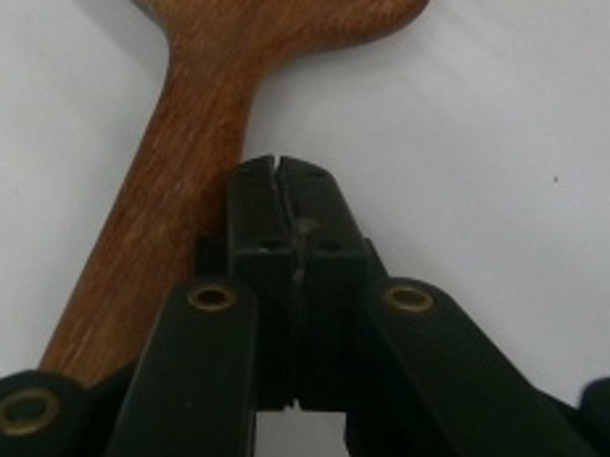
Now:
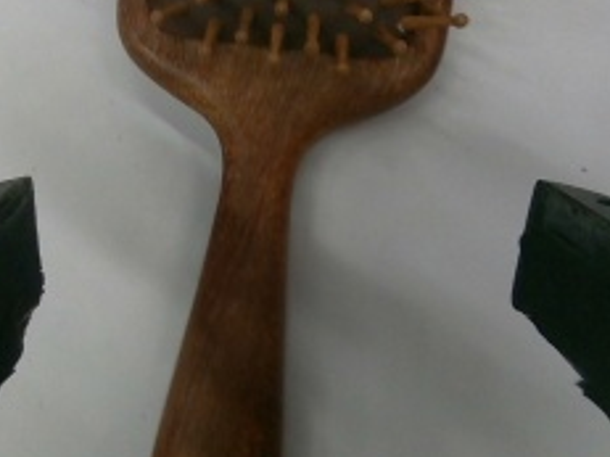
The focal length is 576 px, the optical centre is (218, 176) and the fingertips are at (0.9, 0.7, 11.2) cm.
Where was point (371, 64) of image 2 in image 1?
out of view
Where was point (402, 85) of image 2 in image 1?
[391, 9]
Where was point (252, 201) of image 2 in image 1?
[202, 101]
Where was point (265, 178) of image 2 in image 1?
[221, 79]
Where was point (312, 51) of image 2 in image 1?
out of view
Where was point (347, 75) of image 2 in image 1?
out of view
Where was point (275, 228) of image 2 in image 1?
[227, 141]
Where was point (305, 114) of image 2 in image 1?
[276, 18]
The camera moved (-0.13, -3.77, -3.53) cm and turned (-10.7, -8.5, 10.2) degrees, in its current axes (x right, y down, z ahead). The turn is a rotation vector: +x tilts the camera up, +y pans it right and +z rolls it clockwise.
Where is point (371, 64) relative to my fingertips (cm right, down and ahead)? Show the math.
Same point in image 1: out of view, so can't triangulate
Depth ≈ 13.4 cm
Right of the camera = (x − centre x) × depth ÷ focal length = (371 − 218) × 13.4 ÷ 576 = 3.6 cm
Down from the camera = (y − centre y) × depth ÷ focal length = (64 − 176) × 13.4 ÷ 576 = -2.6 cm
From the fingertips = (right, down, depth) − fingertips = (3.6, -2.6, 13.4) − (0.9, 0.7, 11.2) = (2.7, -3.3, 2.2) cm
Is that point where the fingertips would close? no
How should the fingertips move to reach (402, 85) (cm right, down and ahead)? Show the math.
Same point in image 1: (391, 9)
Lens distortion: small
Corrected for the turn = (391, 9) rotated by (10.7, 8.5, -10.2) degrees = (460, -171)
Disparity in y = -171 − 85 = -256 px
Pixels from centre = -171 − 176 = -347 px
Depth = (focal length × move down − pixels from centre × move ahead) ÷ disparity = (576 × (-3.77) − (-347) × (-3.53)) ÷ (-256) = (-2171.52 − 1224.91) ÷ (-256) = -3396.43 ÷ (-256) = 13.3 cm
Right of the camera = (x − centre x) × depth ÷ focal length = (402 − 218) × 13.3 ÷ 576 = 4.2 cm
Down from the camera = (y − centre y) × depth ÷ focal length = (85 − 176) × 13.3 ÷ 576 = -2.1 cm
From the fingertips = (right, down, depth) − fingertips = (4.2, -2.1, 13.3) − (0.9, 0.7, 11.2) = (3.3, -2.8, 2.1) cm
Is that point where the fingertips would close? no
